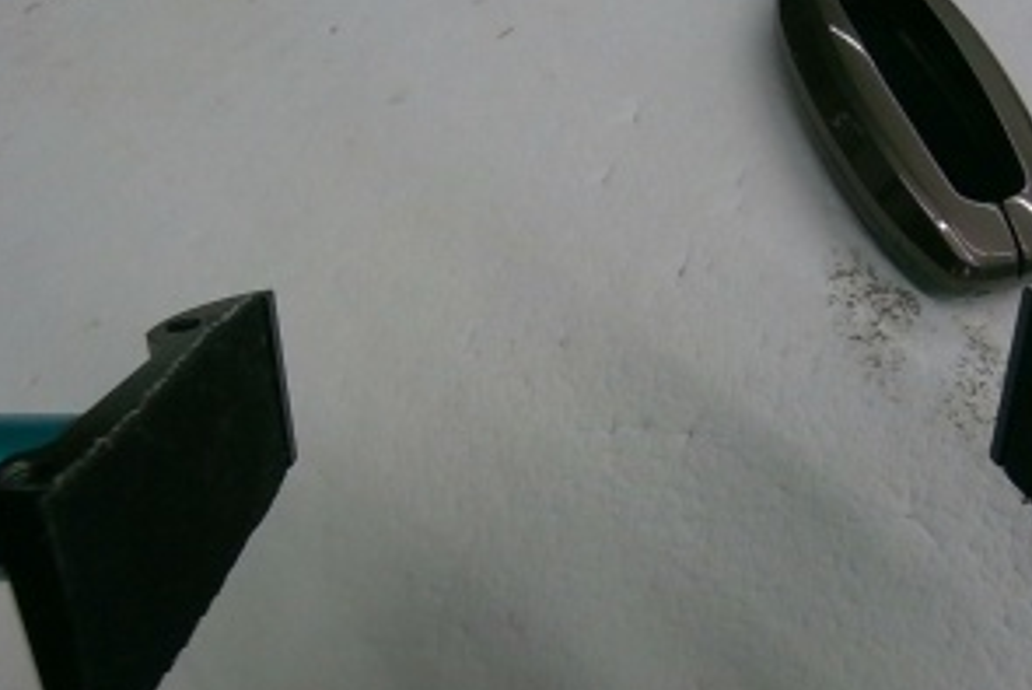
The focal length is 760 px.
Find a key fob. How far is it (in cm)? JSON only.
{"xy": [925, 117], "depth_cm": 15.0}
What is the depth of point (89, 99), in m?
0.183
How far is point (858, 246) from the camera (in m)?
0.152
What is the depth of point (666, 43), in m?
0.184
